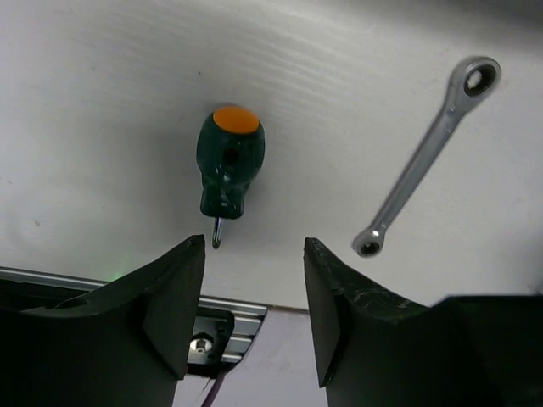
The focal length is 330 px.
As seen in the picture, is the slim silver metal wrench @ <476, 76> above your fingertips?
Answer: Yes.
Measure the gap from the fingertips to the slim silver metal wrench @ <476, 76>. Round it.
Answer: About 0.15 m straight-line.
